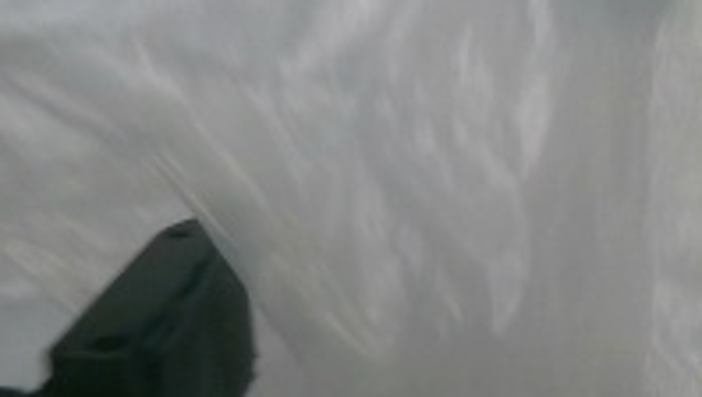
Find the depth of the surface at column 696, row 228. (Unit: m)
0.183
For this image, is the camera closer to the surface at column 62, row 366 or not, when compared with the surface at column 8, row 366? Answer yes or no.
yes
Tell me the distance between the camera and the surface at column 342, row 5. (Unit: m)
0.202
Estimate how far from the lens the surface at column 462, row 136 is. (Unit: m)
0.187
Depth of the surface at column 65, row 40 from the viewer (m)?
0.185
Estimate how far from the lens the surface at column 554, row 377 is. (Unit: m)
0.177
